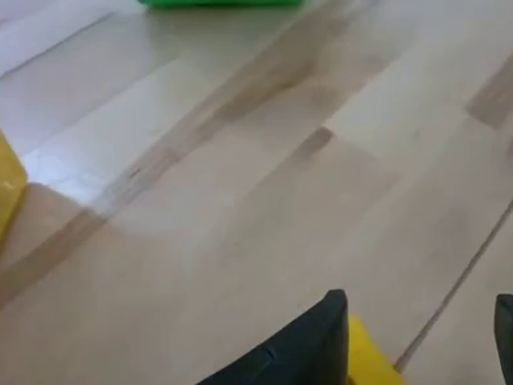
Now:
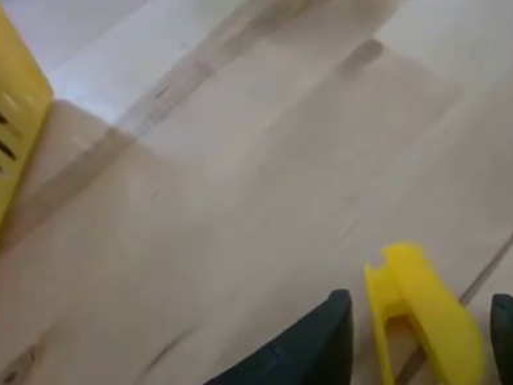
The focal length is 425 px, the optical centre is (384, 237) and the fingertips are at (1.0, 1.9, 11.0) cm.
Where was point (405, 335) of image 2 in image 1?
out of view
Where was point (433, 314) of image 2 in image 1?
[371, 378]
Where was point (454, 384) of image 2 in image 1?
out of view
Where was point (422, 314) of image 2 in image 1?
[362, 378]
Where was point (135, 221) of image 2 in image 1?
[106, 294]
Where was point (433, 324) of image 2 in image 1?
out of view
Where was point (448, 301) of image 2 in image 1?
[385, 367]
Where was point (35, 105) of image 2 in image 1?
[11, 191]
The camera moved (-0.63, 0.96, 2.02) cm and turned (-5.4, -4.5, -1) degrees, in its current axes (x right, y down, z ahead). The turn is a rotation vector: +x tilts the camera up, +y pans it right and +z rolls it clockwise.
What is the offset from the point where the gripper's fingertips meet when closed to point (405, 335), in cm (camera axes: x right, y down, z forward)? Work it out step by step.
Match in image 1: out of view, so can't triangulate
Depth by eye ~ 11.7 cm
Right of the camera = (x - centre x) * depth / focal length = (405 - 384) * 11.7 / 425 = 0.6 cm
Down from the camera = (y - centre y) * depth / focal length = (335 - 237) * 11.7 / 425 = 2.7 cm
From the fingertips = (right, down, depth) - fingertips = (0.6, 2.7, 11.7) - (1.0, 1.9, 11.0) = (-0.4, 0.8, 0.7) cm
Between the fingers? maybe
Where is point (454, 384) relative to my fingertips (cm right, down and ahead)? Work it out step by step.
Match in image 1: out of view, so can't triangulate
Depth by eye ~ 10.4 cm
Right of the camera = (x - centre x) * depth / focal length = (454 - 384) * 10.4 / 425 = 1.7 cm
Down from the camera = (y - centre y) * depth / focal length = (384 - 237) * 10.4 / 425 = 3.6 cm
From the fingertips = (right, down, depth) - fingertips = (1.7, 3.6, 10.4) - (1.0, 1.9, 11.0) = (0.7, 1.7, -0.6) cm
Between the fingers? maybe
